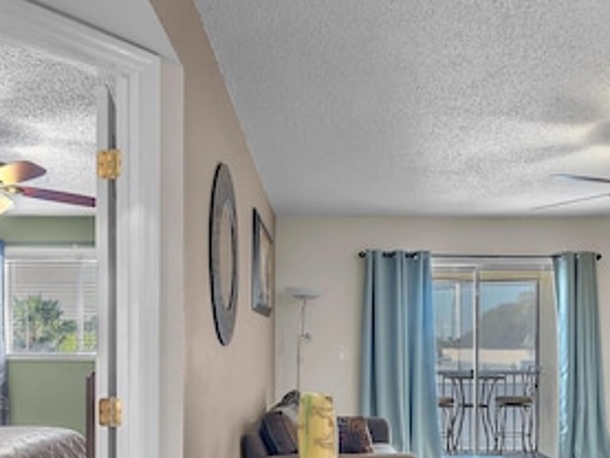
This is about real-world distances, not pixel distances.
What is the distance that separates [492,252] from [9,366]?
4.69 metres

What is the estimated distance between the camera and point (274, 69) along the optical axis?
3.33 m

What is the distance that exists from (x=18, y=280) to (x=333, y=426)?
472cm

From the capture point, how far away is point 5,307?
21.2ft

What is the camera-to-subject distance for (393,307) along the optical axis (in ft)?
20.7

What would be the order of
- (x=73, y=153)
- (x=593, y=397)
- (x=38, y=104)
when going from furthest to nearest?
(x=593, y=397), (x=73, y=153), (x=38, y=104)

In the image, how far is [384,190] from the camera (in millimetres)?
5537

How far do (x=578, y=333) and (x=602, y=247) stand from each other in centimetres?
88

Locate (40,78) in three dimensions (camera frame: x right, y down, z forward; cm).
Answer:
(-128, -70, 354)

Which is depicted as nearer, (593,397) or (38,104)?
(38,104)

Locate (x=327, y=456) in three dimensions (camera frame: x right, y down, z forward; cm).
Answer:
(9, 97, 277)

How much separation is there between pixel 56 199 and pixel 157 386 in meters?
2.75

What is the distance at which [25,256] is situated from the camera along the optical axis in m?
6.58

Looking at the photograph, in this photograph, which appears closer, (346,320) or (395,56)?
(395,56)

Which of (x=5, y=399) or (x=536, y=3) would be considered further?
(x=5, y=399)

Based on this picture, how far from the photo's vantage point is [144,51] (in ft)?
7.33

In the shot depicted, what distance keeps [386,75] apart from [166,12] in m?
1.41

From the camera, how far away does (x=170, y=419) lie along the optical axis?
2104 millimetres

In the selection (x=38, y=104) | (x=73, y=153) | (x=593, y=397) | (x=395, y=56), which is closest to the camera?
(x=395, y=56)

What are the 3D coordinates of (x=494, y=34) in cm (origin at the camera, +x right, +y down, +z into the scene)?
(78, -77, 294)

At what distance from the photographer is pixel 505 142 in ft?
14.1

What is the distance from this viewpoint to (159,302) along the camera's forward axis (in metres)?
2.12

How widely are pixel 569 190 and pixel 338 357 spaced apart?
2.51m
